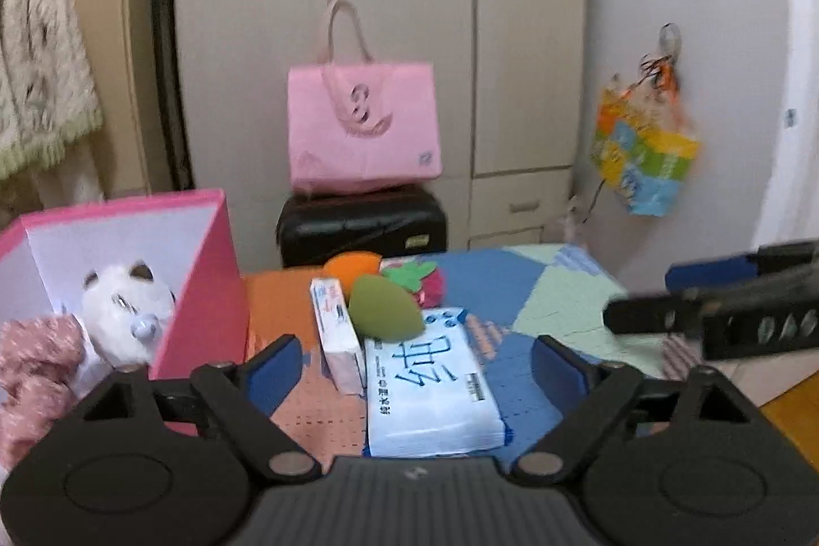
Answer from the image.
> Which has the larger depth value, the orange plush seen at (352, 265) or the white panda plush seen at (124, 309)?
The orange plush
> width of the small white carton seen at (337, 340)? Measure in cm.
2.3 cm
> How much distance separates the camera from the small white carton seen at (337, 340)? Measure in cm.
25.4 cm
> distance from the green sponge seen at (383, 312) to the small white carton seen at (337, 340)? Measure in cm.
3.9 cm
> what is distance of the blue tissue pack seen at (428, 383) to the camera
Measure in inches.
10.0 in
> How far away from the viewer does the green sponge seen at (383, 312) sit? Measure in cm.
28.0 cm
